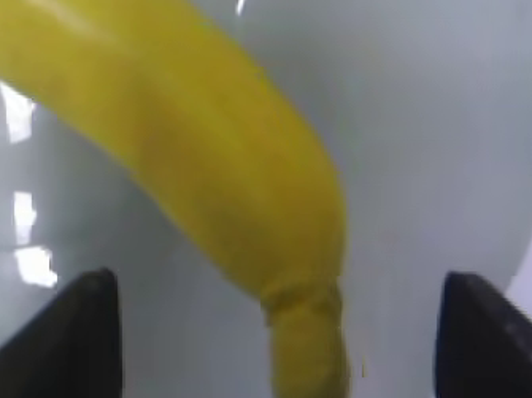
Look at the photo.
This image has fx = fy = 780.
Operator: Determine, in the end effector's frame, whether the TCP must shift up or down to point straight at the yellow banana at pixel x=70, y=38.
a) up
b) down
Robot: a
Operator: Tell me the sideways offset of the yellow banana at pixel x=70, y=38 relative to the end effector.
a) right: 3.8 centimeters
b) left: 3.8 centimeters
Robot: b
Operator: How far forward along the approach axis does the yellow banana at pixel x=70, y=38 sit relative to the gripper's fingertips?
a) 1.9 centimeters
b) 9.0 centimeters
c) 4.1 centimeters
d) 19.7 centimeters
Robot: c
